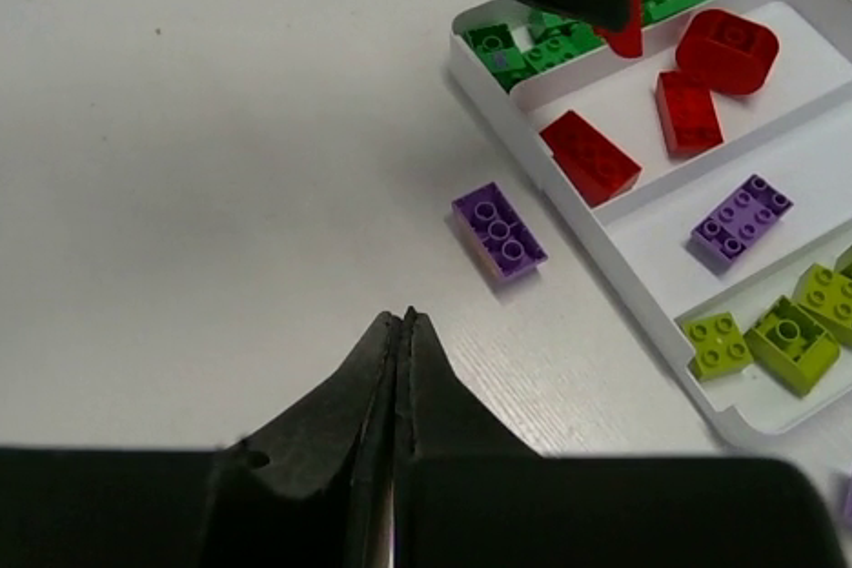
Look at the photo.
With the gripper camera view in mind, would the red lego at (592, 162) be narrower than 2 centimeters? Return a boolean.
False
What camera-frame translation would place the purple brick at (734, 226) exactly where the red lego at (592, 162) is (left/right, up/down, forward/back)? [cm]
Left 8 centimeters; up 4 centimeters; forward 2 centimeters
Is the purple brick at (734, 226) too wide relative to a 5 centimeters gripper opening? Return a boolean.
False
